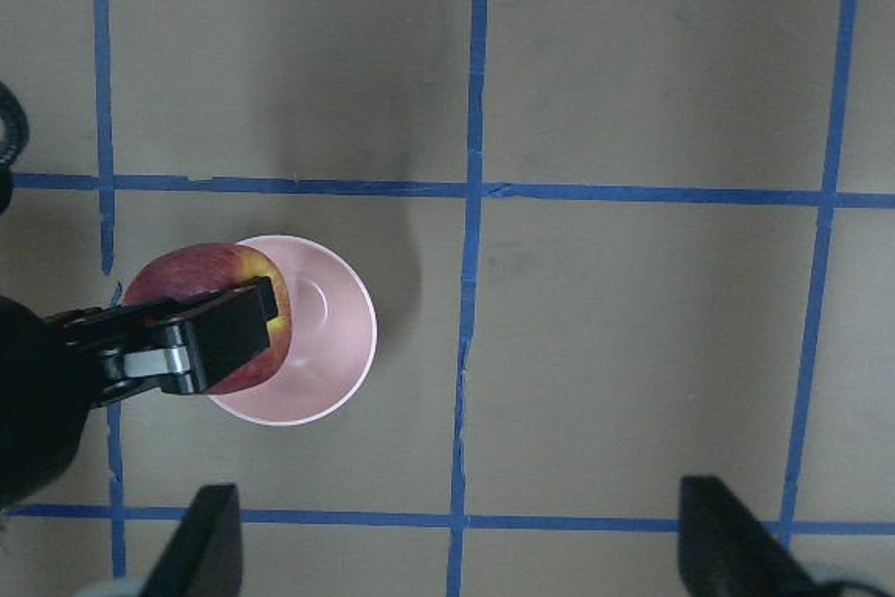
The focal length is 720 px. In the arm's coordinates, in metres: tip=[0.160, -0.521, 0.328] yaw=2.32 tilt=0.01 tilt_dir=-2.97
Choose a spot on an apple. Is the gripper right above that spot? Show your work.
Apple: at (190, 275)
Going straight down, the gripper lands at: (420, 277)
Offset right in the image ≈ -0.111 m
Offset up in the image ≈ 0.026 m
Image right, in the arm's axes = (cos(yaw), sin(yaw)) = (cos(2.32), sin(2.32)) = (-0.681, 0.732)
Image up, in the arm's axes = (-sin(yaw), cos(yaw)) = (-0.732, -0.681)
Move = offset right × image right + offset up × image up = -0.111 × (-0.681, 0.732) + 0.026 × (-0.732, -0.681) = (0.057, -0.099) m
Target = tip + move = (0.160, -0.521) + (0.057, -0.099) = (0.217, -0.620) m
Length of the move = √(0.057² + (-0.099)²) = 0.114 m
Lined up (within 0.02 m)? 0.114 ≥ 0.02, so no
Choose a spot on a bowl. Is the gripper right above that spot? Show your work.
Bowl: at (321, 368)
Going straight down, the gripper lands at: (420, 277)
Offset right in the image ≈ -0.070 m
Offset up in the image ≈ -0.062 m
Image right, in the arm's axes = (cos(yaw), sin(yaw)) = (cos(2.32), sin(2.32)) = (-0.681, 0.732)
Image up, in the arm's axes = (-sin(yaw), cos(yaw)) = (-0.732, -0.681)
Move = offset right × image right + offset up × image up = -0.070 × (-0.681, 0.732) + (-0.062) × (-0.732, -0.681) = (0.093, -0.009) m
Target = tip + move = (0.160, -0.521) + (0.093, -0.009) = (0.253, -0.530) m
Length of the move = √(0.093² + (-0.009)²) = 0.093 m
Lined up (within 0.02 m)? 0.093 ≥ 0.02, so no
